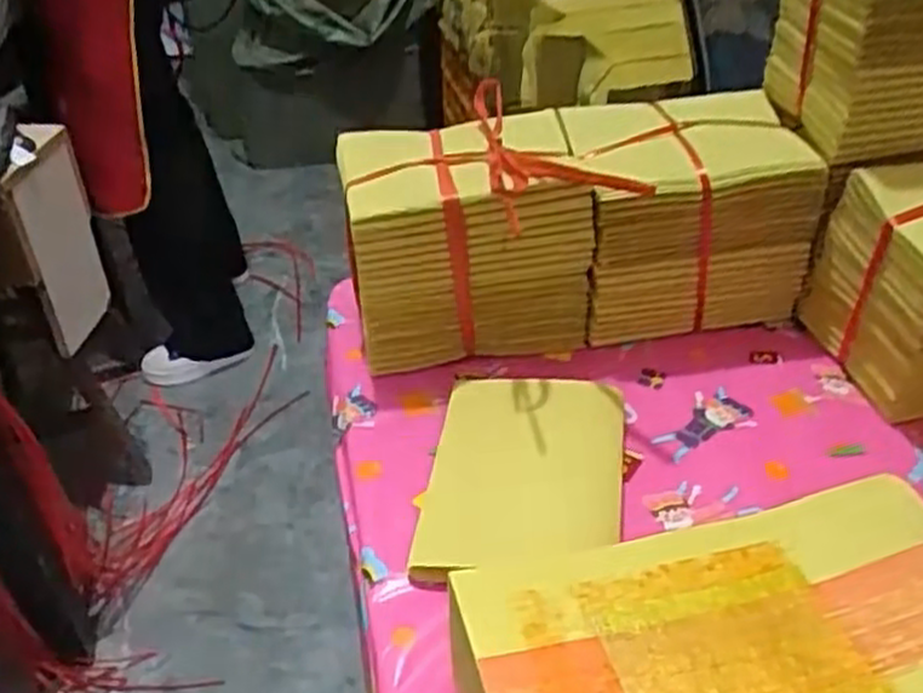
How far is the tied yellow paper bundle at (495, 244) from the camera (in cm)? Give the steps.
Edges: (343, 189), (655, 189)
True size ≈ 22.9 cm
Size in the image = 655 - 343 = 312 px
Focal length ≈ 870 px
Distance = focal length · true size / size in the image = 870 · 22.9 / 312 = 63.9 cm
